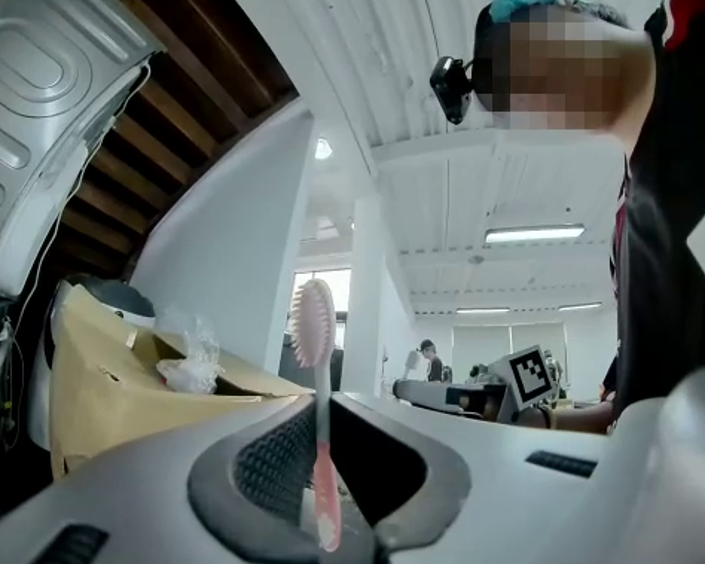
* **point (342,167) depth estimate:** 5.6 ft.
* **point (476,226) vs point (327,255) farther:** Point (327,255).
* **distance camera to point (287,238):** 3.1 ft.
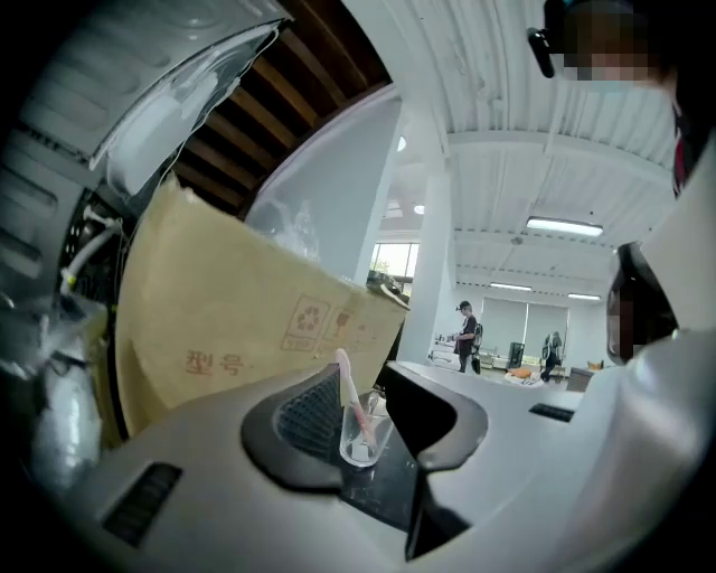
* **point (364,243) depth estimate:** 2.3 ft.
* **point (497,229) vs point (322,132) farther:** Point (497,229).
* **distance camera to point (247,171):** 4.3 ft.
